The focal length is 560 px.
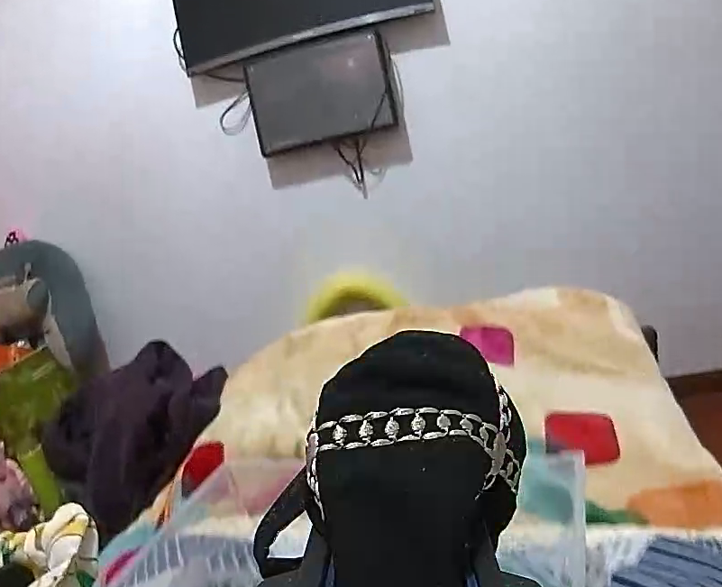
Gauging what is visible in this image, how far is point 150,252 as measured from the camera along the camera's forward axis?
1713mm

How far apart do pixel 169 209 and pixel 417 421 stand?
1.704m

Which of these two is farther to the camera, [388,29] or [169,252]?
[169,252]

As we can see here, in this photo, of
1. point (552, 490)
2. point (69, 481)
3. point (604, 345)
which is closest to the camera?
point (552, 490)

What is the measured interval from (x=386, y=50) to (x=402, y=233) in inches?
20.95

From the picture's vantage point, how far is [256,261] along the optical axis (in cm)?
167.9

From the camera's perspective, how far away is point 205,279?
5.623ft

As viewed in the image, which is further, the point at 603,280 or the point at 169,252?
the point at 169,252

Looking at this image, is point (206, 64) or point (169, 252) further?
point (169, 252)

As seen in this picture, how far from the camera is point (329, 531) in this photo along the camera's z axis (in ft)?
0.315

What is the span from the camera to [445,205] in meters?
1.561

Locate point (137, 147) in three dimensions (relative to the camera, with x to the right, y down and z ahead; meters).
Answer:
(-0.703, -0.486, 1.636)

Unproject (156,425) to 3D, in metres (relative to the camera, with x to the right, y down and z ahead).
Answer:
(-0.318, 0.192, 0.802)

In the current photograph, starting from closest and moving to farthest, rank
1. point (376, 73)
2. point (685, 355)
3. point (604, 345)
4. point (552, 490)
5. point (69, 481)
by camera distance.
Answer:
point (552, 490) → point (604, 345) → point (69, 481) → point (376, 73) → point (685, 355)

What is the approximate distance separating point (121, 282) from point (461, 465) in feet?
6.056

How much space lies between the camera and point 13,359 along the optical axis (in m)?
1.481

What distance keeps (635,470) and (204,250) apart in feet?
4.767

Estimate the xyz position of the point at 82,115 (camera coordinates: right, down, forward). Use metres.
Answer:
(-0.916, -0.626, 1.628)

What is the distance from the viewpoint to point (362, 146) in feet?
5.082

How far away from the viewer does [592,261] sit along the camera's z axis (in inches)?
60.49

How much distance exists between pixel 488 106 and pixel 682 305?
0.838 metres

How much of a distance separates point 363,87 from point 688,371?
131.5 centimetres

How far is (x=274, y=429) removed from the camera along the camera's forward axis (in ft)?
2.488
